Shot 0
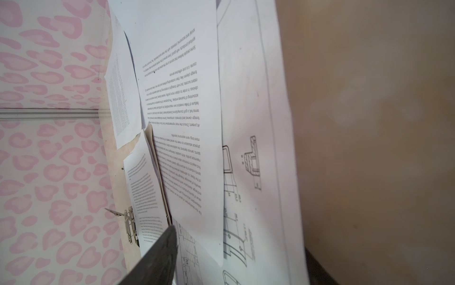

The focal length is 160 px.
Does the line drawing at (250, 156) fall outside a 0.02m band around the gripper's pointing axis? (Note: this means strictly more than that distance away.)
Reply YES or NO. YES
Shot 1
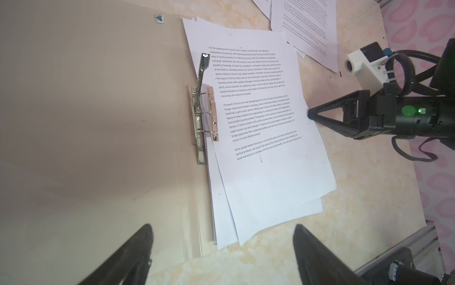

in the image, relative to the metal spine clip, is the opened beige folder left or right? left
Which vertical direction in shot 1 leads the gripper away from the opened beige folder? down
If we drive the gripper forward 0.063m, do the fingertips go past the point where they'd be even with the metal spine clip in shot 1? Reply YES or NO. NO
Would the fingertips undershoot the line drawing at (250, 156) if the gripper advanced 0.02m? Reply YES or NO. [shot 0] YES
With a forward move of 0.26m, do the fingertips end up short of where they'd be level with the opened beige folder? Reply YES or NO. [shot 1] NO
